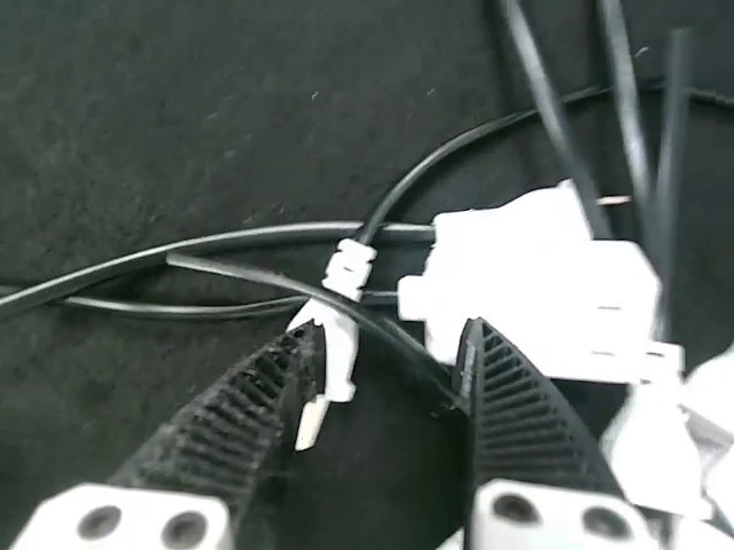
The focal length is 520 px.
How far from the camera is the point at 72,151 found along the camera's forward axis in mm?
139

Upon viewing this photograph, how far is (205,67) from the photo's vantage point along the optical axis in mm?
137

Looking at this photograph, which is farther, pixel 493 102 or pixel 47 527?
pixel 493 102

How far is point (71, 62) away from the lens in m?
0.14

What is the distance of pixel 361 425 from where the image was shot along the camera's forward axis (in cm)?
14.7

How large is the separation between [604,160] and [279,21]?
9.4cm

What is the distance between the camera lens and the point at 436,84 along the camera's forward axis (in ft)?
0.45

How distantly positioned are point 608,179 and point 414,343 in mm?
69

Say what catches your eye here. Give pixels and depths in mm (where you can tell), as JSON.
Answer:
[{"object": "thin black cord", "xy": [231, 243]}, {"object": "small white plug", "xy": [334, 350], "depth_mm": 128}, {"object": "chunky white socket block", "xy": [539, 288], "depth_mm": 127}]

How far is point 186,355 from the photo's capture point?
144 millimetres

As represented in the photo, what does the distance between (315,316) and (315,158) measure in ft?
0.14

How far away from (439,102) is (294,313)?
0.07 meters

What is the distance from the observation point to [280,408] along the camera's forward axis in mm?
100

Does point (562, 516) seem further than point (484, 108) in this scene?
No

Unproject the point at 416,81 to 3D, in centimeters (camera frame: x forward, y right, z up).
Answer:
(13.8, 1.5, 4.9)

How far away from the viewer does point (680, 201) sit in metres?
0.14

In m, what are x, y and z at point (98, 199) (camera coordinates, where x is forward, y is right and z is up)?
(0.140, -0.070, 0.018)

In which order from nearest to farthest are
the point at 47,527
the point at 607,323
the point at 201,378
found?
the point at 47,527, the point at 607,323, the point at 201,378
